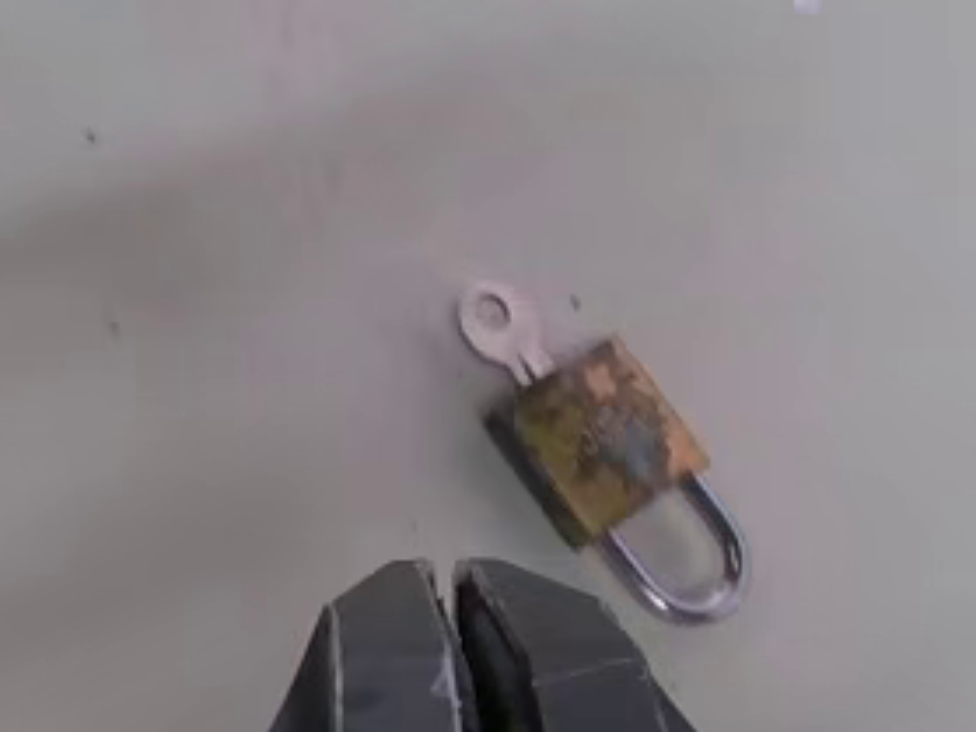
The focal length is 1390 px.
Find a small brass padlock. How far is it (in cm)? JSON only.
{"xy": [592, 432], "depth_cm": 18.8}
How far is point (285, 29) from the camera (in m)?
0.203
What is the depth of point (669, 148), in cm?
21.2
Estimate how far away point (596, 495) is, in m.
0.187
